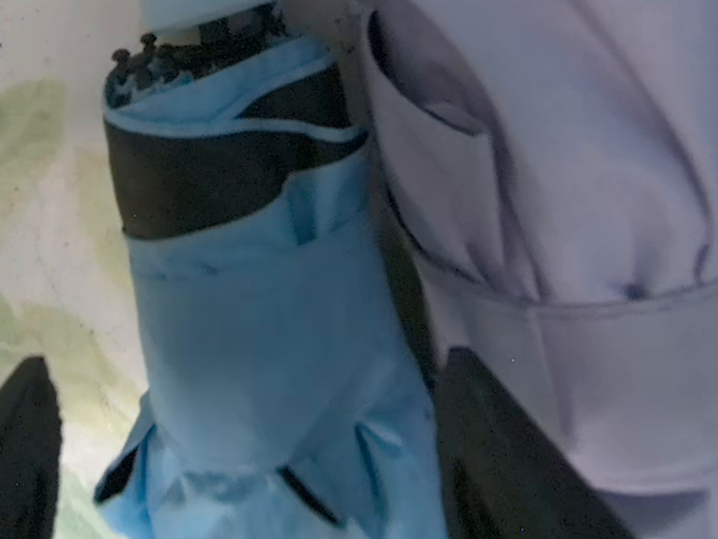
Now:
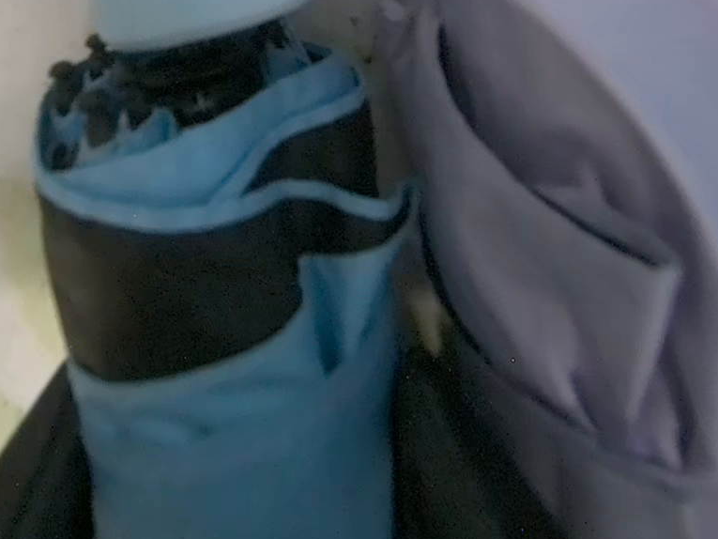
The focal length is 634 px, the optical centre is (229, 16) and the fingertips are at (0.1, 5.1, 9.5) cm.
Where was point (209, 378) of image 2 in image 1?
[214, 235]
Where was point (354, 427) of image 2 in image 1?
[325, 286]
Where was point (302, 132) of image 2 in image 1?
[283, 86]
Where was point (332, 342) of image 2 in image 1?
[309, 227]
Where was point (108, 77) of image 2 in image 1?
[155, 61]
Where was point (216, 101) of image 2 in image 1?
[221, 64]
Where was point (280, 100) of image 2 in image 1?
[266, 64]
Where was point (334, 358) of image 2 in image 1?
[308, 236]
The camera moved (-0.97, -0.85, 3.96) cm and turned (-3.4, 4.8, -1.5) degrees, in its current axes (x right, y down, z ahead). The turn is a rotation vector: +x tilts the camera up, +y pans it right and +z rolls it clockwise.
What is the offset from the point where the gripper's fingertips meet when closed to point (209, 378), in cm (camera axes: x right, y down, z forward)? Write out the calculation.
Same point in image 1: (214, 235)
Lens distortion: small
Without the rotation = (214, 235) rotated by (3.4, -4.8, 1.5) degrees = (156, 194)
Parallax in y = 194 − 378 = -184 px
Pixels from centre = 194 − 16 = 178 px
Depth = (focal length × move down − pixels from centre × move ahead) ÷ parallax = (634 × (-0.85) − 178 × 3.96) ÷ (-184) = (-538.9 − 704.88) ÷ (-184) = -1243.78 ÷ (-184) = 6.8 cm
Right of the camera ≈ -0.2 cm
Down from the camera ≈ 3.6 cm
Offset = (right, down, depth) − fingertips = (-0.2, 3.6, 6.8) − (0.1, 5.1, 9.5) = (-0.3, -1.5, -2.7) cm
Between the fingers? no
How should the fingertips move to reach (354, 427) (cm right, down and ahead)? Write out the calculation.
Same point in image 1: (325, 286)
Lens distortion: small
Without the rotation = (325, 286) rotated by (3.4, -4.8, 1.5) degrees = (263, 242)
Parallax in y = 242 − 427 = -185 px
Pixels from centre = 242 − 16 = 226 px
Depth = (focal length × move down − pixels from centre × move ahead) ÷ parallax = (634 × (-0.85) − 226 × 3.96) ÷ (-185) = (-538.9 − 894.96) ÷ (-185) = -1433.86 ÷ (-185) = 7.8 cm
Right of the camera ≈ 1.5 cm
Down from the camera ≈ 4.7 cm
Offset = (right, down, depth) − fingertips = (1.5, 4.7, 7.8) − (0.1, 5.1, 9.5) = (1.4, -0.4, -1.7) cm
Between the fingers? maybe
